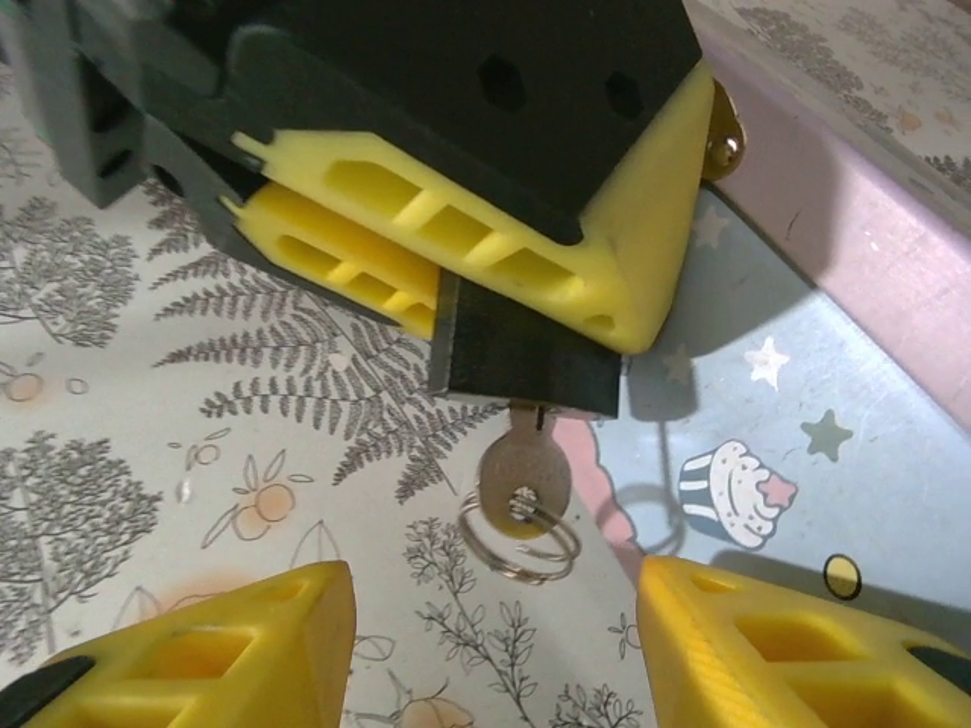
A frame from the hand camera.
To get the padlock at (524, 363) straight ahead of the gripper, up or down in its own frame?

Up.

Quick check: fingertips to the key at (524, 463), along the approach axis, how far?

25 mm forward.

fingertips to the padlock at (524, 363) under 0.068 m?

yes

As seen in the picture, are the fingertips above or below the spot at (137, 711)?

Above.

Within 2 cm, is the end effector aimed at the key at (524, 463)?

yes

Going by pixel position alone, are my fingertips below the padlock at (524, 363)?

Yes.

